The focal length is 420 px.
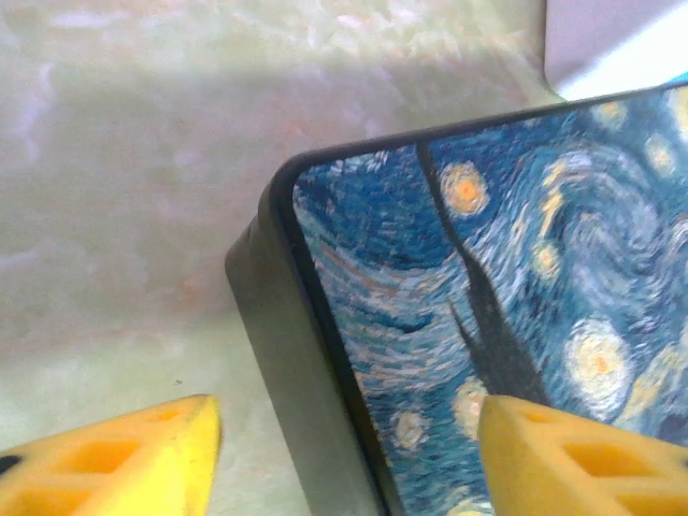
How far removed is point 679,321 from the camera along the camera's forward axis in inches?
6.31

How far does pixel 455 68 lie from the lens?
260mm

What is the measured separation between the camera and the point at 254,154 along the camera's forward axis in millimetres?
193

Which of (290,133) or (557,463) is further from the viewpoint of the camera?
(290,133)

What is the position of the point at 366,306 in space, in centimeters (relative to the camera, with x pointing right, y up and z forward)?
(0.5, -1.2, 10.5)

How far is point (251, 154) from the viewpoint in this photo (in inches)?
7.57

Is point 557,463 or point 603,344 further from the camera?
point 603,344

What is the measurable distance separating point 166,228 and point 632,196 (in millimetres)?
185

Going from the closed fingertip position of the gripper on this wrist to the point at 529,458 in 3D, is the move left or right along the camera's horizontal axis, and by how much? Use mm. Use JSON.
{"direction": "right", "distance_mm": 30}

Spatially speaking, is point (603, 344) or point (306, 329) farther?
point (603, 344)

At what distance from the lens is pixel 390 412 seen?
0.336 ft

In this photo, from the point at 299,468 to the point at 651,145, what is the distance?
0.647 ft

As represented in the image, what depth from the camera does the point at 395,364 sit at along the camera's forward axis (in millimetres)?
106

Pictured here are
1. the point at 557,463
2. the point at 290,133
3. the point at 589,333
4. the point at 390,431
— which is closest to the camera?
the point at 557,463

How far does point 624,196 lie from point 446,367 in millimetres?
108

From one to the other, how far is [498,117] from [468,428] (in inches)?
3.94

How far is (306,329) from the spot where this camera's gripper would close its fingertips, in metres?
0.019

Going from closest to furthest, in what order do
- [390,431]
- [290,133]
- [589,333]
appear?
[390,431], [589,333], [290,133]

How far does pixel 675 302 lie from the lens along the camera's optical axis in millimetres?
162

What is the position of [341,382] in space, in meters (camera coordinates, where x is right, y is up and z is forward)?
(-0.001, -0.029, 0.099)

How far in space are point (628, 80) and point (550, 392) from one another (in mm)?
237

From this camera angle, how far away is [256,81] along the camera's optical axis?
0.201 metres

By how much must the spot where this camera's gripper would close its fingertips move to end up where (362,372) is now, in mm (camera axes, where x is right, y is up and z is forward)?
(3, 2, 6)

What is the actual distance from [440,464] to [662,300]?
116 mm

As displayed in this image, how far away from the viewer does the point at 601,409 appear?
0.133 metres

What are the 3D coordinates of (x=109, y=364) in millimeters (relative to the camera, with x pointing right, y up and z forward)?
(-86, -39, 153)

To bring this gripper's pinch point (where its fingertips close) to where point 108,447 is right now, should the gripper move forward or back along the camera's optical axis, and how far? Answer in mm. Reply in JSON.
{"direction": "back", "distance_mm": 24}
